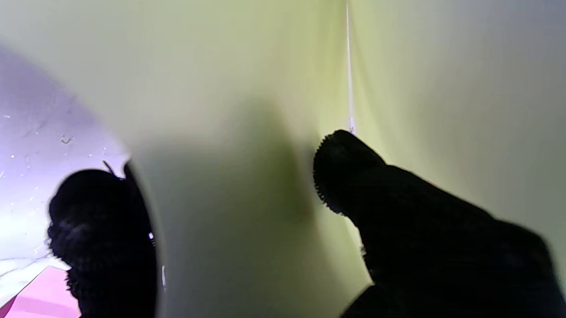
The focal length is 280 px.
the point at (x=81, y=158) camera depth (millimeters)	132
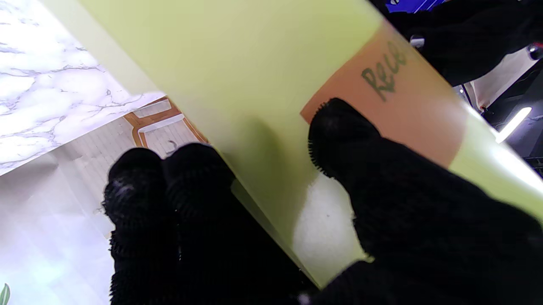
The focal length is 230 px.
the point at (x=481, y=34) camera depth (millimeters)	187
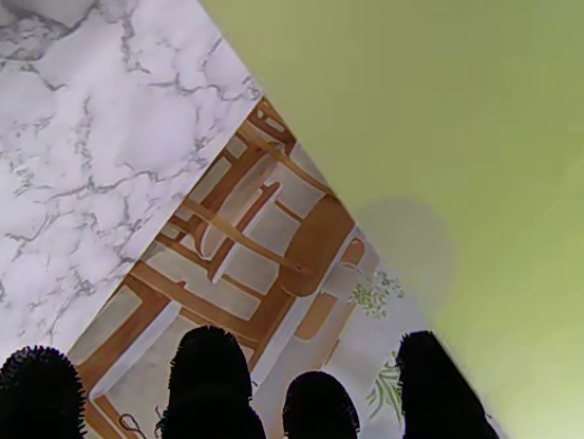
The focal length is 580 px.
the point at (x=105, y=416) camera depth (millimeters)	574
